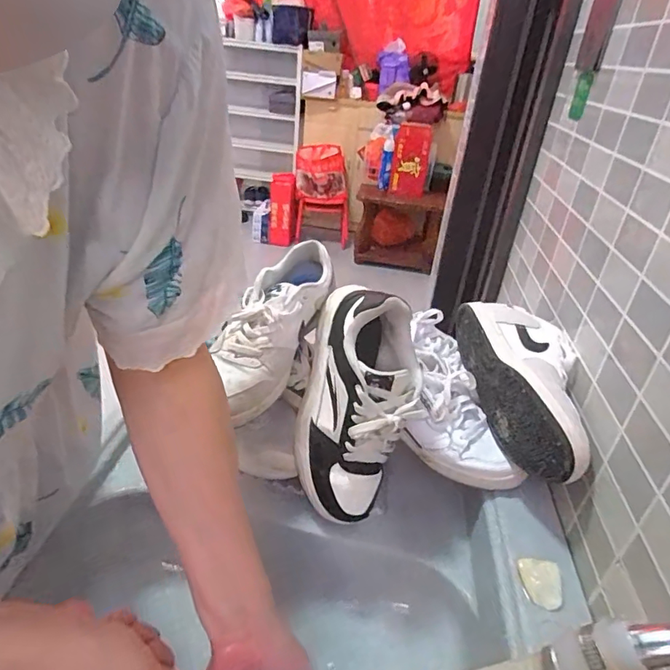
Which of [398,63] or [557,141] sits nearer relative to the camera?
[557,141]

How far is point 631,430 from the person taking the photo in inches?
16.47

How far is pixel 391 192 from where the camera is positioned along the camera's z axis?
2468 millimetres

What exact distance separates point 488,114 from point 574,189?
2.501 feet

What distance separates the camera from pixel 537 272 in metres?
0.699

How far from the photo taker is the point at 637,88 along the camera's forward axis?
47.5 centimetres

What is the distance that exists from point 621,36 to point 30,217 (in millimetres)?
604

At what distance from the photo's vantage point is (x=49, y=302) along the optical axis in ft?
0.907

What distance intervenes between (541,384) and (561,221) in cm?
25.9

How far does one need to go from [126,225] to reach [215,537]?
0.820ft

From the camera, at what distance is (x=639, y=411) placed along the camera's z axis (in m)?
0.410

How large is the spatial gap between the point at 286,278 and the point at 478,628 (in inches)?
17.72

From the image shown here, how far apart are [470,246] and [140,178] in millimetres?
1269

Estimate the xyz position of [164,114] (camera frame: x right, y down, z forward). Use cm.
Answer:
(-8.7, -11.2, 24.2)

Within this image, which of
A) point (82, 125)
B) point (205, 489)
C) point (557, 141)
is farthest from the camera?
point (557, 141)

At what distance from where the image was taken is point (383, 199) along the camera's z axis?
2514 millimetres

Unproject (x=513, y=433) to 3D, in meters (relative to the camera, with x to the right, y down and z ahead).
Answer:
(0.195, 0.108, 0.518)

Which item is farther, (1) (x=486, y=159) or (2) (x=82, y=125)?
(1) (x=486, y=159)

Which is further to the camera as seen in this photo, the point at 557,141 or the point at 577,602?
the point at 557,141

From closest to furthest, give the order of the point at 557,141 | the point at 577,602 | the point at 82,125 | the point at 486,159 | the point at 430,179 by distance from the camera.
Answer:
the point at 82,125, the point at 577,602, the point at 557,141, the point at 486,159, the point at 430,179

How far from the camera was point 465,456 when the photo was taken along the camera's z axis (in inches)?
21.90

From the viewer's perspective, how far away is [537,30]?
1152 millimetres

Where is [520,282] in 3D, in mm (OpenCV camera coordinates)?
(301, -85, 772)
